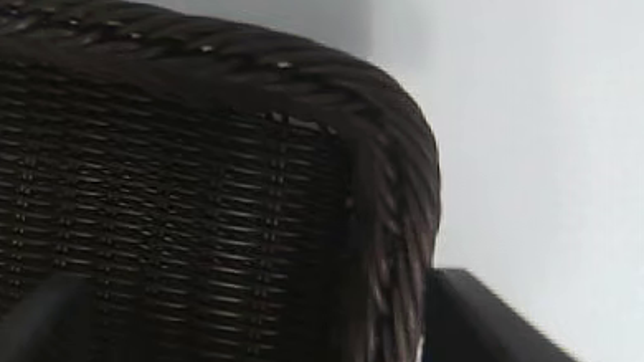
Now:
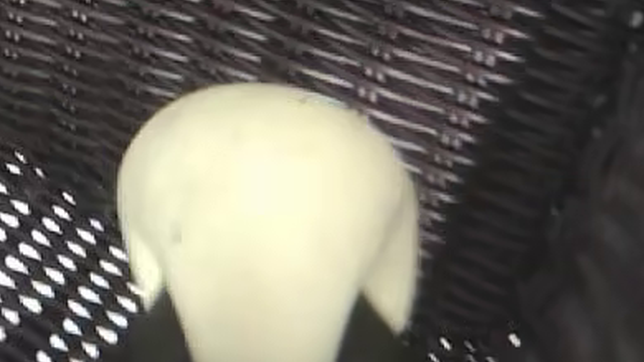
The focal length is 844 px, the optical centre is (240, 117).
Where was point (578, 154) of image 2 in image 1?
[341, 291]
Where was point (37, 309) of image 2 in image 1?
out of view
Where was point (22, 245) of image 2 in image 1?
out of view
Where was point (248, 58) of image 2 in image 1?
[129, 257]
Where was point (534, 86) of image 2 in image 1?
[306, 251]
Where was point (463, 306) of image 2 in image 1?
out of view
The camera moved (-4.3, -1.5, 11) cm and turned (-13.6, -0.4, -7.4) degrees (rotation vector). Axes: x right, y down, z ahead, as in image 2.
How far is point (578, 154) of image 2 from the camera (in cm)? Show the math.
In image 1: (341, 291)
Lens distortion: small
Without the rotation = (341, 291) rotated by (13.6, 0.4, 7.4) degrees = (335, 100)
Shift in x = 335 − 578 = -243 px
Pixels from centre = 335 − 240 = 95 px
Depth = (focal length × move right − pixels from centre × move ahead) / shift = (844 × (-4.3) − 95 × 11) / (-243) = (-3629.2 − 1045) / (-243) = -4674.2 / (-243) = 19.2 cm
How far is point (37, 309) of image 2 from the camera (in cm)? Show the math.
In image 1: out of view, so can't triangulate
Depth ≈ 21.5 cm
